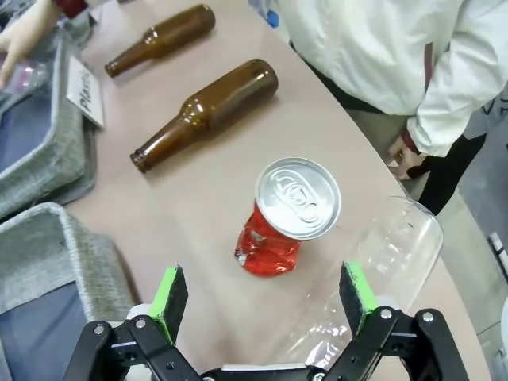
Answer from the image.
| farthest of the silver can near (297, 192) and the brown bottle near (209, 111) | The brown bottle. |
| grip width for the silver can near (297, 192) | 0.052 m. |
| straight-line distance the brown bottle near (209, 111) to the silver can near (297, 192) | 0.175 m. |
